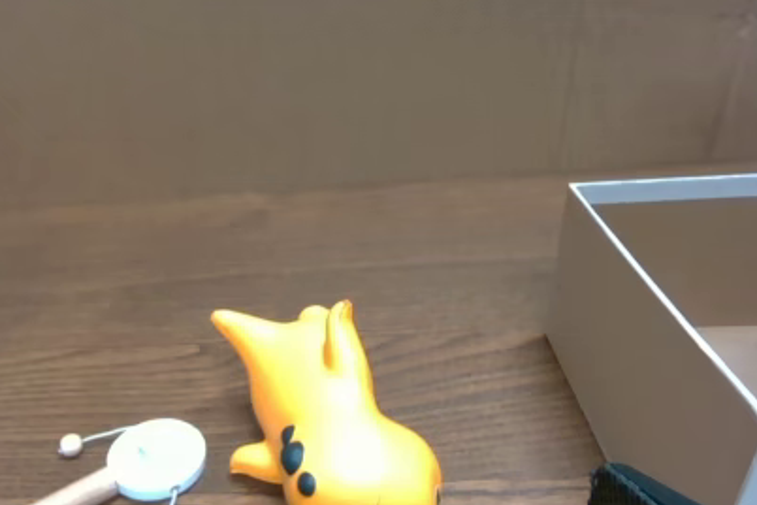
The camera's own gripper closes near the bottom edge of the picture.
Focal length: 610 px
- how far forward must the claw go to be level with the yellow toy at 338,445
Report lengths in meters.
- Along the tool axis, the yellow toy at 338,445 sits beyond the tool tip by 0.115 m.
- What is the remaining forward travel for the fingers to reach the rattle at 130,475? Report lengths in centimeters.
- Along where the gripper points, the separation between its tips and the rattle at 130,475 is 15.4 cm.
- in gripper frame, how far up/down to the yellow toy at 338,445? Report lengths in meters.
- In the gripper frame, the vertical correction needed to align with the yellow toy at 338,445 is 0.097 m down.
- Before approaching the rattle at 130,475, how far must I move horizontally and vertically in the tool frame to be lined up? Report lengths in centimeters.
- To center the rattle at 130,475 on the tool axis, the gripper moves 7.9 cm to the left and 15.2 cm down.
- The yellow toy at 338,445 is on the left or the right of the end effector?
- The yellow toy at 338,445 lies to the gripper's right.
